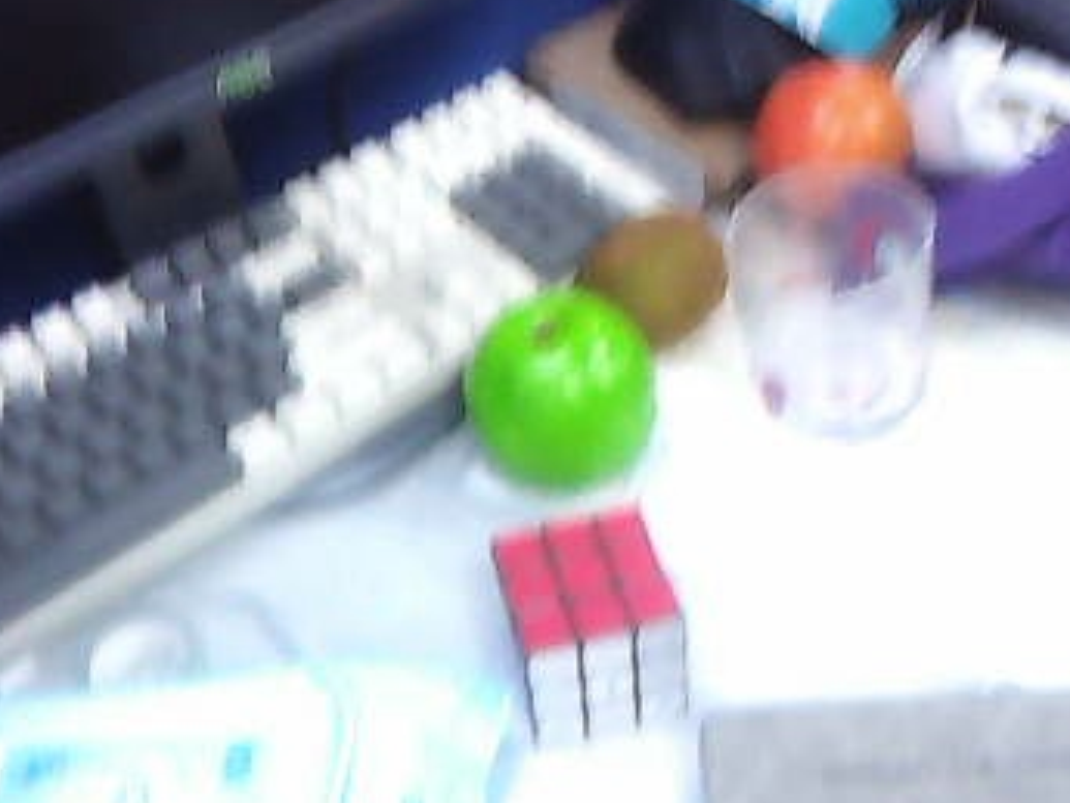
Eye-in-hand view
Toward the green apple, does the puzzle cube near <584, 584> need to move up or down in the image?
Up.
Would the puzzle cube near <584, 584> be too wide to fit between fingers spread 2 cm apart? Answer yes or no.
Yes.
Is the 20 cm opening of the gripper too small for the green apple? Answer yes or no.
No.
